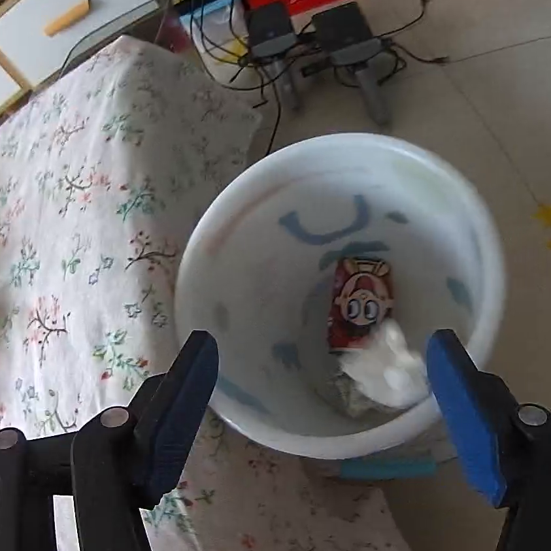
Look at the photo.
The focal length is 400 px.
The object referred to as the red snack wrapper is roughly 8 cm long.
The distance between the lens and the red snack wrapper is 34 cm.
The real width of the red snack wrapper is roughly 5 cm.
